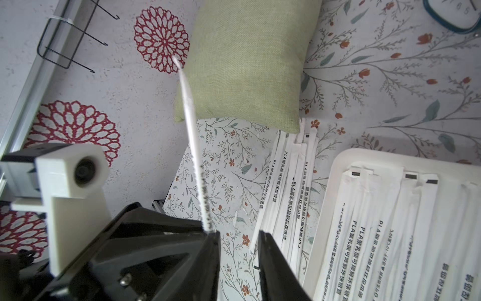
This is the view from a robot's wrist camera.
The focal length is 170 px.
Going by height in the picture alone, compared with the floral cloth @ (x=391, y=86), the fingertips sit lower.
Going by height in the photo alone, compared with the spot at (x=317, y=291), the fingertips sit higher.
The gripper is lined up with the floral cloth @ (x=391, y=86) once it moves 22.8 centimetres right and 5.2 centimetres up.
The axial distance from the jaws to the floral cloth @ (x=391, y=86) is 20.2 centimetres.
